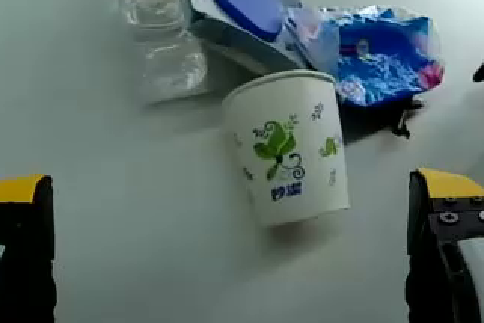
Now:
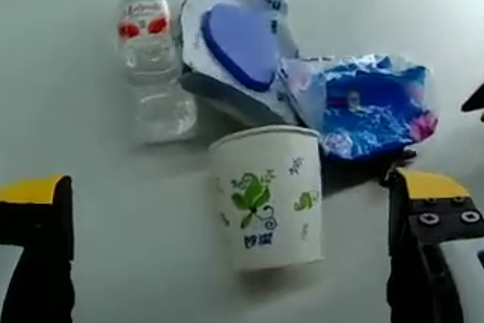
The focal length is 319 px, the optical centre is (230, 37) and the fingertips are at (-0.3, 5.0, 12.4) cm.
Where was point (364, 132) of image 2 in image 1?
[375, 79]
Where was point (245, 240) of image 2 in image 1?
[272, 193]
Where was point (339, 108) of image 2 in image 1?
[349, 56]
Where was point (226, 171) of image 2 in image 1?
[245, 122]
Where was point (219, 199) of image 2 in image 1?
[238, 153]
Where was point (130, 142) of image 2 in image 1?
[137, 101]
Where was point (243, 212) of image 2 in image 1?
[268, 162]
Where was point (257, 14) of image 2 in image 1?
out of view
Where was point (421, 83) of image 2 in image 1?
[425, 33]
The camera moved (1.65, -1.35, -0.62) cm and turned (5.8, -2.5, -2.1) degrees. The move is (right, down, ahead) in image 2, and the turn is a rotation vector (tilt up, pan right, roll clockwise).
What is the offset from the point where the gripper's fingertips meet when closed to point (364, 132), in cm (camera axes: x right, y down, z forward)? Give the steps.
Same point in image 1: (375, 79)
Lens distortion: significant, but it mostly cancels in the depth
With the camera's turn undone = (375, 79) rotated by (-5.8, 2.5, 2.1) degrees = (393, 120)
Parallax in x = 393 − 364 = 29 px
Pixels from centre = 393 − 230 = 163 px
Depth = (focal length × move right − pixels from centre × move ahead) ÷ parallax = (319 × 1.65 − 163 × (-0.62)) ÷ 29 = (526.35 − (-101.06)) ÷ 29 = 627.41 ÷ 29 = 21.6 cm
Right of the camera ≈ 10.0 cm
Down from the camera ≈ 7.1 cm
Offset = (right, down, depth) − fingertips = (10.0, 7.1, 21.6) − (-0.3, 5.0, 12.4) = (10.3, 2.1, 9.2) cm
Would the fingertips close on that exact spot? no
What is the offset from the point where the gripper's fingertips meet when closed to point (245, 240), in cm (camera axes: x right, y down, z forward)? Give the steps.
Same point in image 1: (272, 193)
Lens distortion: significant, but it mostly cancels in the depth
With the camera's turn undone = (272, 193) rotated by (-5.8, 2.5, 2.1) degrees = (282, 238)
Parallax in x = 282 − 245 = 37 px
Pixels from centre = 282 − 230 = 52 px
Depth = (focal length × move right − pixels from centre × move ahead) ÷ parallax = (319 × 1.65 − 52 × (-0.62)) ÷ 37 = (526.35 − (-32.24)) ÷ 37 = 558.59 ÷ 37 = 15.1 cm
Right of the camera ≈ 0.8 cm
Down from the camera ≈ 11.3 cm
Offset = (right, down, depth) − fingertips = (0.8, 11.3, 15.1) − (-0.3, 5.0, 12.4) = (1.1, 6.3, 2.7) cm
Would the fingertips close on that exact spot? no
